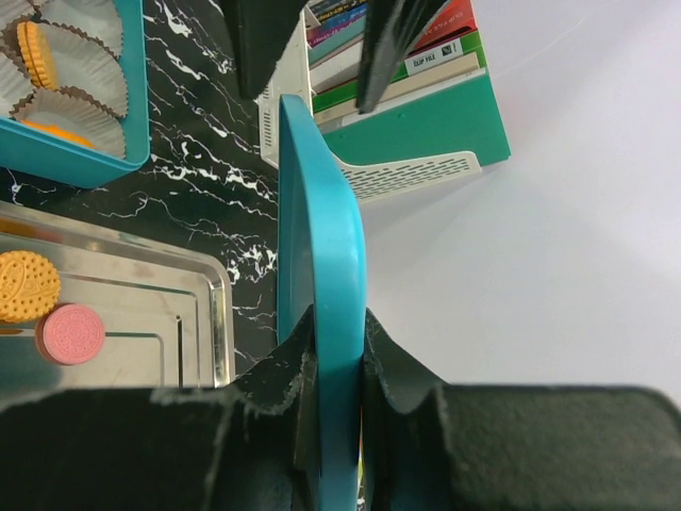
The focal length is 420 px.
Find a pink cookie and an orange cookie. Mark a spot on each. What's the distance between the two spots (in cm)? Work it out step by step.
Pink cookie: pixel (71, 334), depth ≈ 30.2 cm
Orange cookie: pixel (29, 279), depth ≈ 28.0 cm
Gap across the image ≈ 4.4 cm
Depth gap = 30.2 − 28.0 = 2.2 cm
Straight-line distance = √(gap across the image² + depth gap²) = √(4.4² + 2.2²) = 4.9 cm
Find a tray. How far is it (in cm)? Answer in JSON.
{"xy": [162, 297], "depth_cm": 39.2}
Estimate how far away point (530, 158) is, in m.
0.677
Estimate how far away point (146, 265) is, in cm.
38.1
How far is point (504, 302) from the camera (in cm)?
65.1
